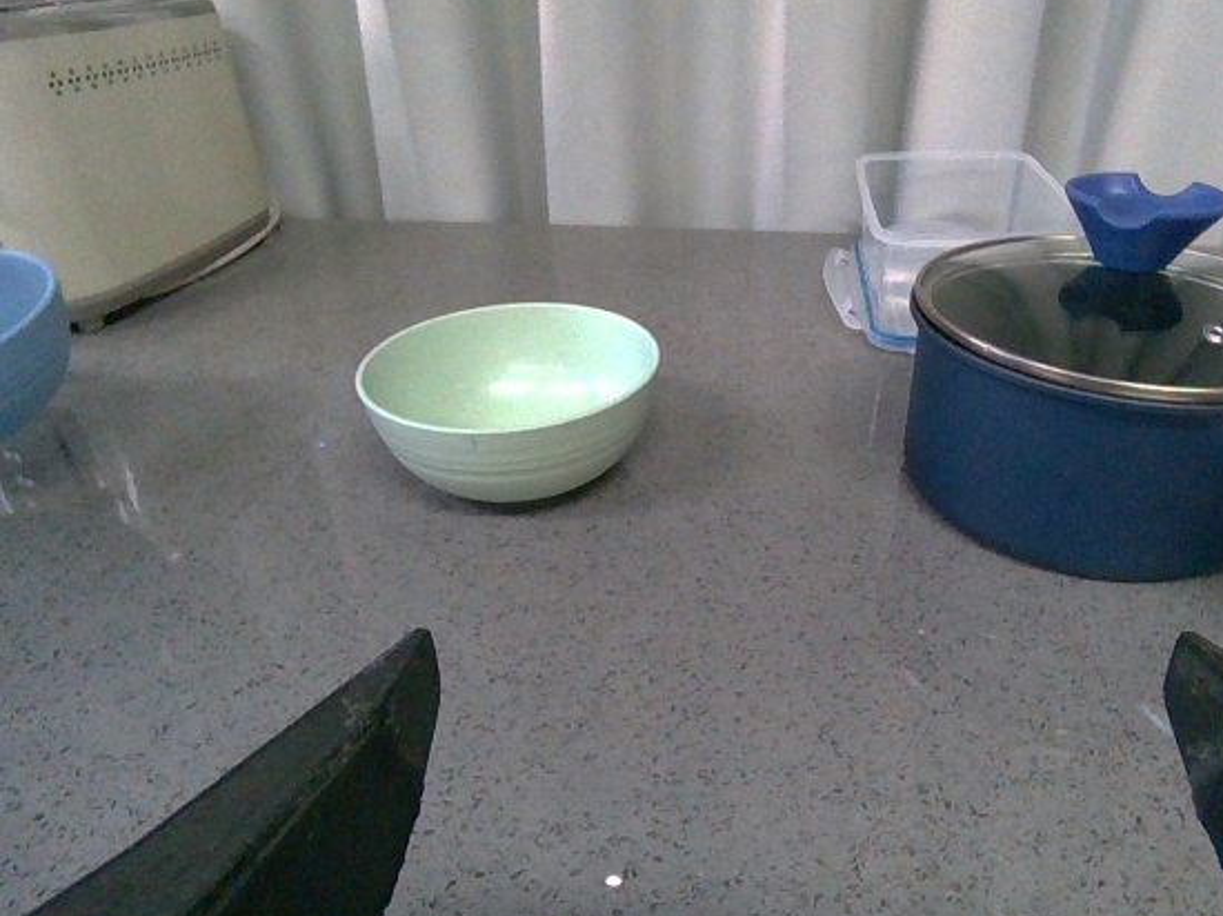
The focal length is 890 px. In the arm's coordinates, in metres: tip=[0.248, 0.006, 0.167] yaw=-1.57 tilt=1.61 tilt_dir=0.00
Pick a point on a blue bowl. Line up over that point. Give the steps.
Blue bowl: at (27, 372)
Spot straight below the gripper: below the picture
Error right in the picture ≈ -0.291 m
Error up in the picture ≈ 0.254 m
Picture right, in the arm's axes = (cos(yaw), sin(yaw)) = (cos(-1.57), sin(-1.57)) = (0.001, -1.000)
Picture up, in the arm's axes = (-sin(yaw), cos(yaw)) = (1.000, 0.001)
Move = error right · picture right + error up · picture up = -0.291 · (0.001, -1.000) + 0.254 · (1.000, 0.001) = (0.254, 0.291) m
New position = tip + move = (0.248, 0.006) + (0.254, 0.291) = (0.502, 0.297) m
Distance to move = √(0.254² + 0.291²) = 0.386 m
Lined up already (within 0.02 m)? 0.386 ≥ 0.02, so no
